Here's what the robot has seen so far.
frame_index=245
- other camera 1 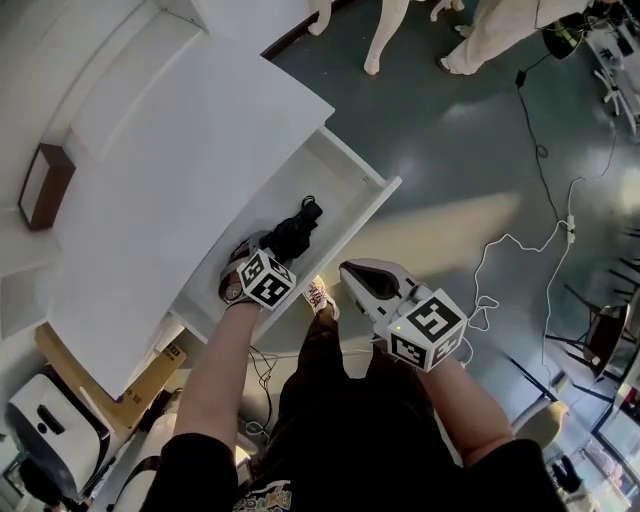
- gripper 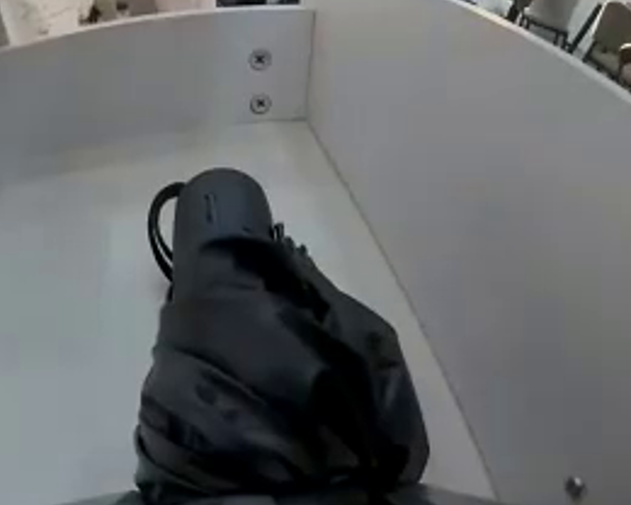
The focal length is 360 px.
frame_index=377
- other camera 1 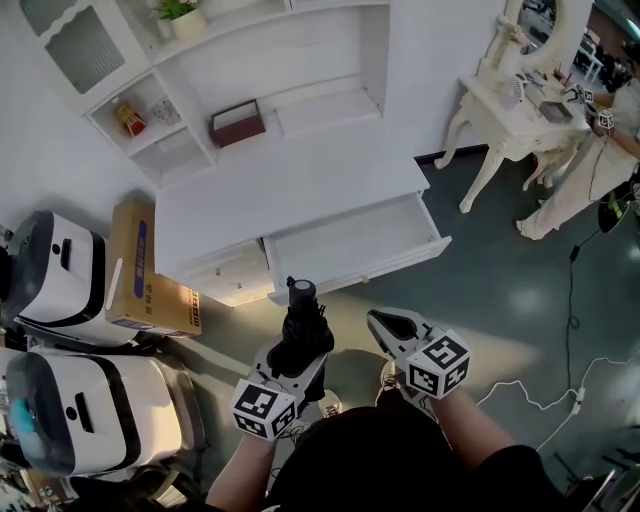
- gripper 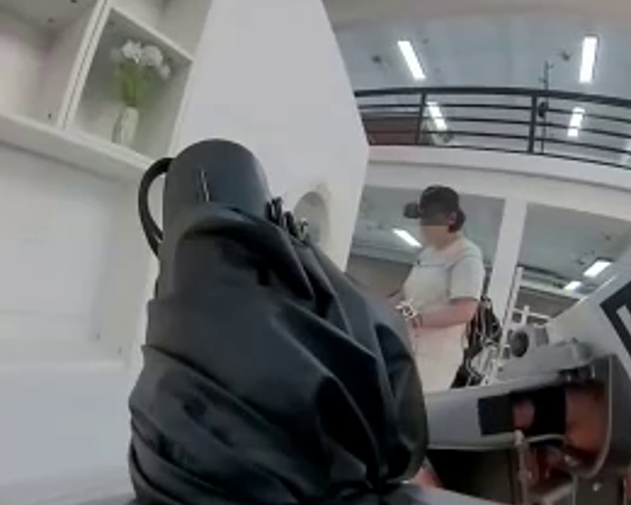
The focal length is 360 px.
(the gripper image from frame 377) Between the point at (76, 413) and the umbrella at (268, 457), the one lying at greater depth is the point at (76, 413).
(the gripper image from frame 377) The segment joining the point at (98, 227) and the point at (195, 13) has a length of 68.2 cm.
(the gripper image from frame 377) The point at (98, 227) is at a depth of 94.8 cm.
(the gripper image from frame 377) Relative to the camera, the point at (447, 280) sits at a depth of 163.9 cm.
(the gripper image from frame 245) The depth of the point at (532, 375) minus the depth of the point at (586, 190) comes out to 2.1 cm.
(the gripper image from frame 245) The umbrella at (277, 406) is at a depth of 8.5 cm.
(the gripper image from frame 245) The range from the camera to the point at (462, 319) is 13.8 cm.
